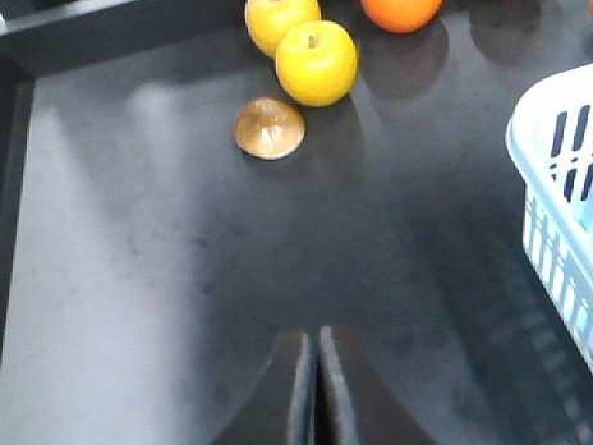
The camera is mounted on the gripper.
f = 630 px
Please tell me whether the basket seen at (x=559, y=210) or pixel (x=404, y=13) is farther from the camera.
The more distant is pixel (x=404, y=13).

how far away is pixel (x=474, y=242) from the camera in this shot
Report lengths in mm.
About 525 millimetres from the camera.

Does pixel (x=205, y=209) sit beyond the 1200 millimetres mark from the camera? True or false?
False.

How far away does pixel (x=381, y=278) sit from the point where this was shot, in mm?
Roughly 521 millimetres from the viewpoint.

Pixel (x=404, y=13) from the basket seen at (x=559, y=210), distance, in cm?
approx 35.4 centimetres

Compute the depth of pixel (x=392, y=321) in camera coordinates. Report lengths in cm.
Looks like 49.7 centimetres.

